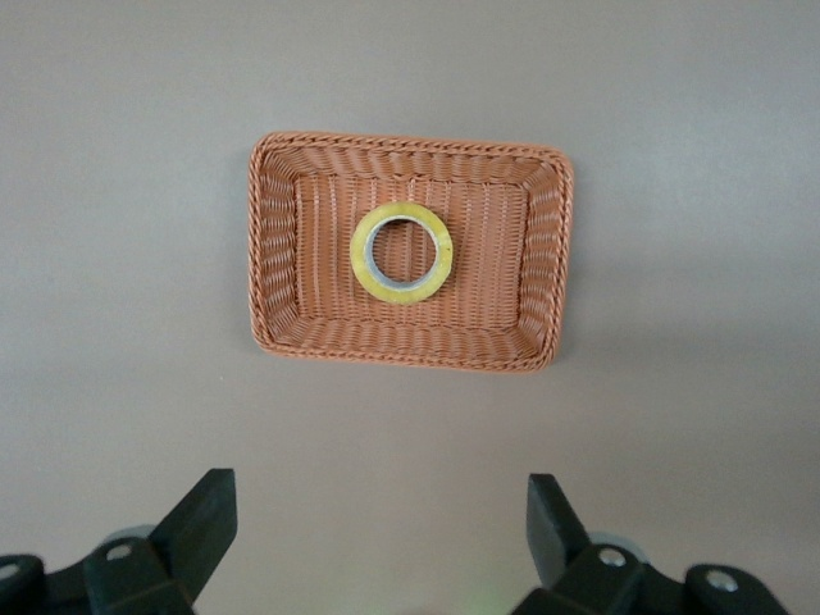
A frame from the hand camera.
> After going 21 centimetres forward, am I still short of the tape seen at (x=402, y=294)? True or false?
true
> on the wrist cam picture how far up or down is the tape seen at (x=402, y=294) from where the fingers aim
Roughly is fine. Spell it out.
five centimetres up
